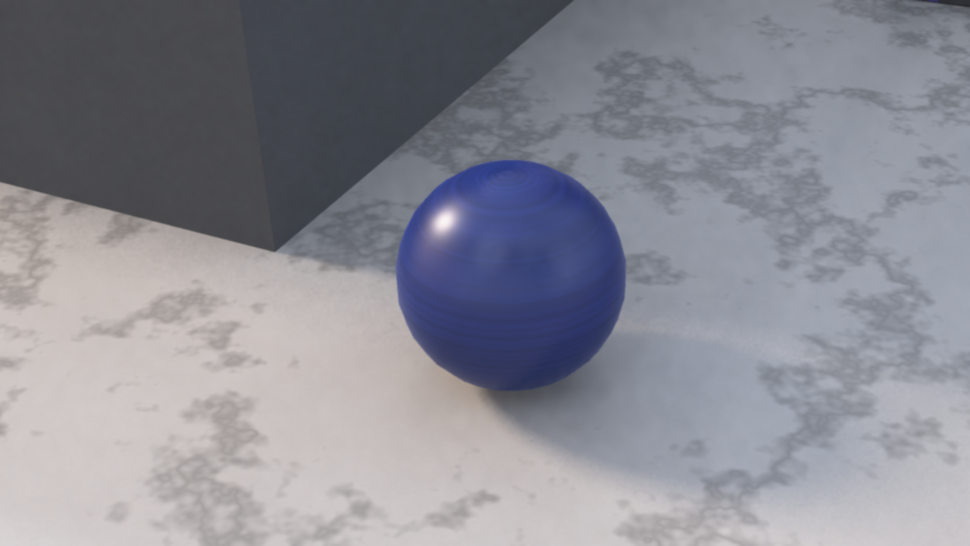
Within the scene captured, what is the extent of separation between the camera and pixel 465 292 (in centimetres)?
23.5

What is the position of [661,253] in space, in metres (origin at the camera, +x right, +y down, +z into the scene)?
(0.039, -0.004, 0.299)

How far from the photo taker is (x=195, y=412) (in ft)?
0.846

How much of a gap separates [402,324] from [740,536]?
8.7cm

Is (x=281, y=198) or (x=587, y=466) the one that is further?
(x=281, y=198)

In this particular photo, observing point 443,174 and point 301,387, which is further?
point 443,174

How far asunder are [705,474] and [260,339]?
0.095m

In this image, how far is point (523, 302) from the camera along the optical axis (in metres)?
0.233

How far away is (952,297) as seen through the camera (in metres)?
0.280

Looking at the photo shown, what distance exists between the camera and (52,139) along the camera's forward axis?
322 millimetres

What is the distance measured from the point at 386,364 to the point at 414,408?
15mm

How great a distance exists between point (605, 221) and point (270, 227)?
9.0cm

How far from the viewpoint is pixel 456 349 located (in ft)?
0.788

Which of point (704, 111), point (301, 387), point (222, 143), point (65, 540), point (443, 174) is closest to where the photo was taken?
point (65, 540)

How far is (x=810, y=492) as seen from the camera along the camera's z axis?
9.16 inches

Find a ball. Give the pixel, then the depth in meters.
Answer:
(511, 275), 0.233 meters

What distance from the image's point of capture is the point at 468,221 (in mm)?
236

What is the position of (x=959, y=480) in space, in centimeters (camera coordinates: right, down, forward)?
(8.1, 3.5, 23.4)
